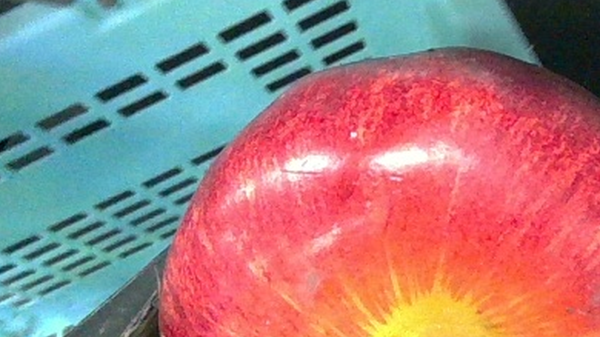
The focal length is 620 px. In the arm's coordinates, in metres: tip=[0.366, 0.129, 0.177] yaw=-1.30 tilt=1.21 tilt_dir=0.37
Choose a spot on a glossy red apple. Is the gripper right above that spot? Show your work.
Glossy red apple: pixel (445, 270)
Going straight down, the gripper lands at: (429, 261)
Error right in the image ≈ 0.007 m
Error up in the image ≈ -0.017 m
Image right, in the arm's axes = (cos(yaw), sin(yaw)) = (cos(-1.30), sin(-1.30)) = (0.267, -0.964)
Image up, in the arm's axes = (-sin(yaw), cos(yaw)) = (0.964, 0.267)
Move = error right · image right + error up · image up = 0.007 · (0.267, -0.964) + (-0.017) · (0.964, 0.267) = (-0.015, -0.011) m
New position = tip + move = (0.366, 0.129) + (-0.015, -0.011) = (0.351, 0.118) m
Length of the move = √((-0.015)² + (-0.011)²) = 0.019 m
Lined up (within 0.02 m)? 0.019 < 0.02, so yes
